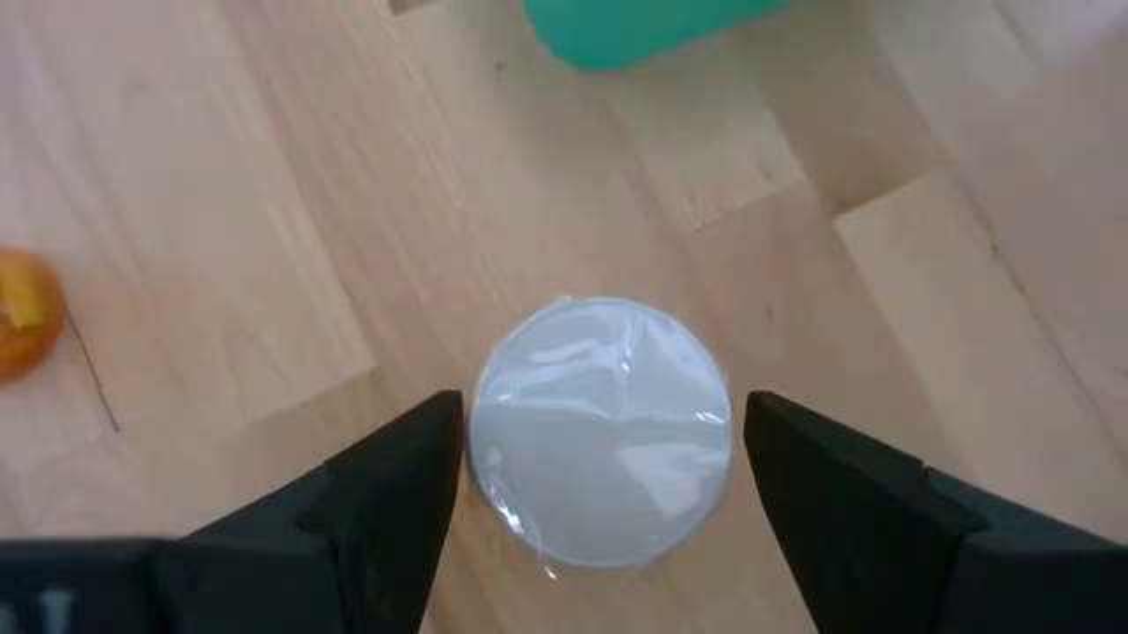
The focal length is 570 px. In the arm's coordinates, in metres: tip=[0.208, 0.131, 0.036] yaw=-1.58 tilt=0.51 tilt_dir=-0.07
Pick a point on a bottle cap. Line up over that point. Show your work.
Bottle cap: at (600, 432)
Spot straight below the gripper: (619, 414)
Gap right in the picture ≈ -0.005 m
Gap up in the picture ≈ -0.003 m
Picture right, in the arm's axes = (cos(yaw), sin(yaw)) = (cos(-1.58), sin(-1.58)) = (-0.009, -1.000)
Picture up, in the arm's axes = (-sin(yaw), cos(yaw)) = (1.000, -0.009)
Move = gap right * picture right + gap up * picture up = -0.005 * (-0.009, -1.000) + (-0.003) * (1.000, -0.009) = (-0.003, 0.005) m
New position = tip + move = (0.208, 0.131) + (-0.003, 0.005) = (0.205, 0.136) m
Length of the move = sqrt((-0.003)^2 + 0.005^2) = 0.006 m
Lined up before the move (within 0.02 m)? 0.006 < 0.02, so yes
